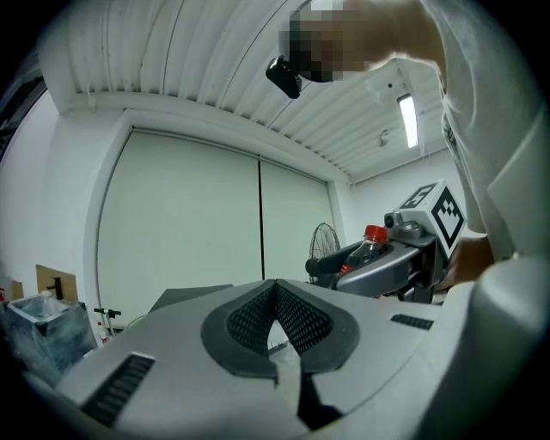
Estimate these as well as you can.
(1) So how far away from us is the point at (x=347, y=149) in this picture? (Unit: feet)
Solution: 6.6 feet
(2) If I'm looking through this camera, how far away is the point at (x=195, y=173)? (Unit: feet)
Solution: 4.1 feet
(3) Find the depth of the point at (x=247, y=270). (Unit: feet)
Solution: 4.5 feet
